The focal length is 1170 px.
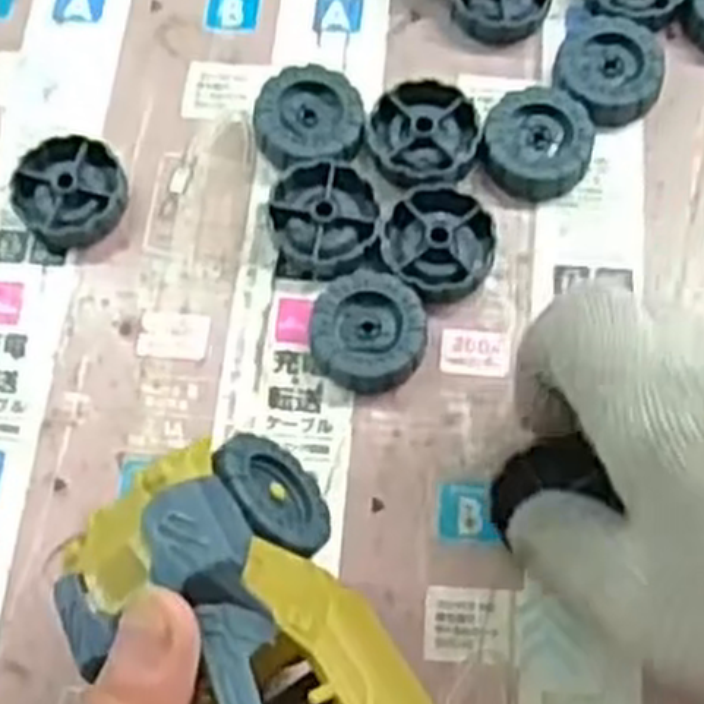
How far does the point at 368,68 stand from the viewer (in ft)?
1.44

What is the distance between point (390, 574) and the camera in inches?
14.43

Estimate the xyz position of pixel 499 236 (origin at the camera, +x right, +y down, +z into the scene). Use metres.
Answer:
(0.052, -0.040, 0.413)

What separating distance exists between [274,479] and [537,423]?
0.08 metres

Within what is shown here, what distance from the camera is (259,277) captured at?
1.336ft

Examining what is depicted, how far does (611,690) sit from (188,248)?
0.20m

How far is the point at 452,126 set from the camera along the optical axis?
41.9cm

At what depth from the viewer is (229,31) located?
1.477 ft

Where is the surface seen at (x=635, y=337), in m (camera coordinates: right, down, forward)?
(0.074, -0.004, 0.302)

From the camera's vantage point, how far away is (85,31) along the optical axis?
0.46 metres

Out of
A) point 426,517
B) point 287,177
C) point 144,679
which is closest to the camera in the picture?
point 144,679

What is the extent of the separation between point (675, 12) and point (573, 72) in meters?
0.05

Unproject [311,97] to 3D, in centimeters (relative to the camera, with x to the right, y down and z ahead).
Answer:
(-1.4, -8.9, 42.2)

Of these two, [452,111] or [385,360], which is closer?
[385,360]

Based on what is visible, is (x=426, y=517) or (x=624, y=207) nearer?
(x=426, y=517)

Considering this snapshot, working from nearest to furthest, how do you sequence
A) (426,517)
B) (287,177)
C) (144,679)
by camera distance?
(144,679) → (426,517) → (287,177)

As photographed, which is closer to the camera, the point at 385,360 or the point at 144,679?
the point at 144,679

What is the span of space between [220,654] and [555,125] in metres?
0.23

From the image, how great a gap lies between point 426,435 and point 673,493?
0.12m

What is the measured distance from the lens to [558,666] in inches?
13.87

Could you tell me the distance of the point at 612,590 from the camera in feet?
0.97

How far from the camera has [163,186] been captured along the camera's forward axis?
42.5 centimetres

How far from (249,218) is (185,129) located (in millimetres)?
45
